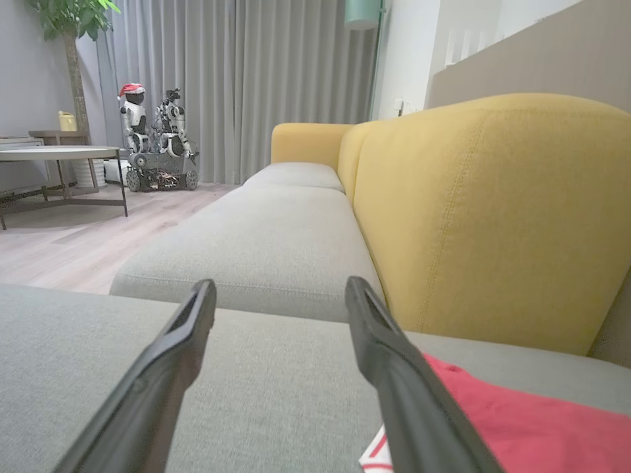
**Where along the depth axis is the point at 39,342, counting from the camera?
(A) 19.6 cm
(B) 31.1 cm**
B

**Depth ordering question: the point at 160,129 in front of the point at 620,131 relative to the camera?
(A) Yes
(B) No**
B

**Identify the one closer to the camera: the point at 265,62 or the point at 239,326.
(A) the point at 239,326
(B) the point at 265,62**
A

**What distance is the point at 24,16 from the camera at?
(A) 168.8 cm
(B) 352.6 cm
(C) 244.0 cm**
C

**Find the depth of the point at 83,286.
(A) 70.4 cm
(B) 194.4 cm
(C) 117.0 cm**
C

